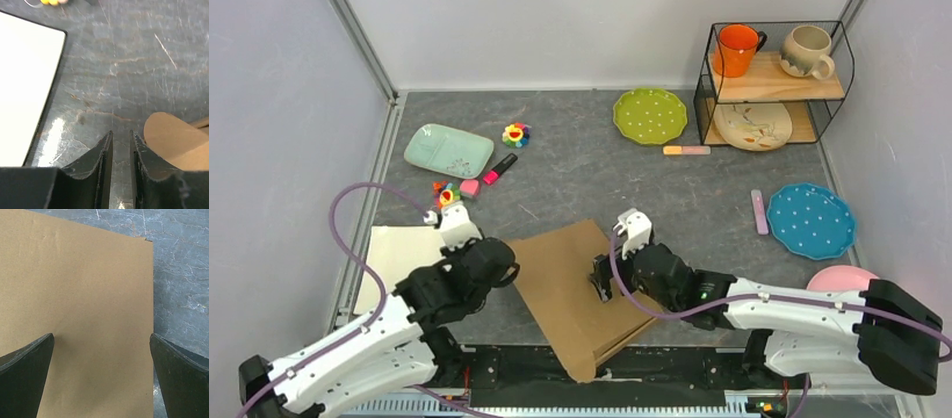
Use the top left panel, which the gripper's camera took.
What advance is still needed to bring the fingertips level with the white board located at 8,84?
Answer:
Around 9.8 centimeters forward.
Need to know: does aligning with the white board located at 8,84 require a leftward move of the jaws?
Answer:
yes
